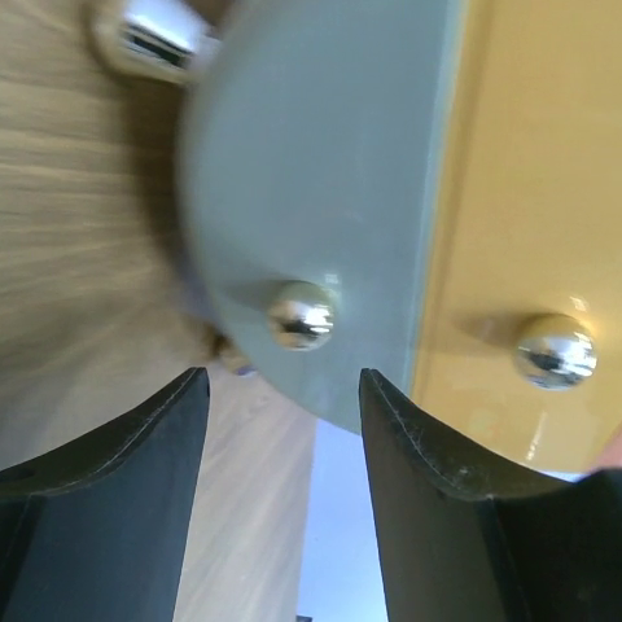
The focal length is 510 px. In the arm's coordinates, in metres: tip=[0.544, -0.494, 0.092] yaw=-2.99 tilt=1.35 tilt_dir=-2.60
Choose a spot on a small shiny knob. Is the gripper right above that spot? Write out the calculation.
Small shiny knob: at (301, 315)
Where the gripper would land: (100, 354)
Error right in the image ~ 0.020 m
Error up in the image ~ 0.012 m
Image right, in the arm's axes = (cos(yaw), sin(yaw)) = (cos(-2.99), sin(-2.99)) = (-0.989, -0.151)
Image up, in the arm's axes = (-sin(yaw), cos(yaw)) = (0.151, -0.989)
Move = error right * image right + error up * image up = 0.020 * (-0.989, -0.151) + 0.012 * (0.151, -0.989) = (-0.018, -0.015) m
Goal = tip + move = (0.544, -0.494) + (-0.018, -0.015) = (0.526, -0.509) m
Length of the move = sqrt((-0.018)**2 + (-0.015)**2) = 0.023 m
Lined up (within 0.02 m)? 0.023 >= 0.02, so no
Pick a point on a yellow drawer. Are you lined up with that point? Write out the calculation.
Yellow drawer: at (573, 195)
Where the gripper would land: (100, 354)
Error right in the image ~ 0.018 m
Error up in the image ~ 0.055 m
Image right, in the arm's axes = (cos(yaw), sin(yaw)) = (cos(-2.99), sin(-2.99)) = (-0.989, -0.151)
Image up, in the arm's axes = (-sin(yaw), cos(yaw)) = (0.151, -0.989)
Move = error right * image right + error up * image up = 0.018 * (-0.989, -0.151) + 0.055 * (0.151, -0.989) = (-0.009, -0.057) m
Goal = tip + move = (0.544, -0.494) + (-0.009, -0.057) = (0.535, -0.551) m
Length of the move = sqrt((-0.009)**2 + (-0.057)**2) = 0.058 m
Lined up (within 0.02 m)? 0.058 >= 0.02, so no
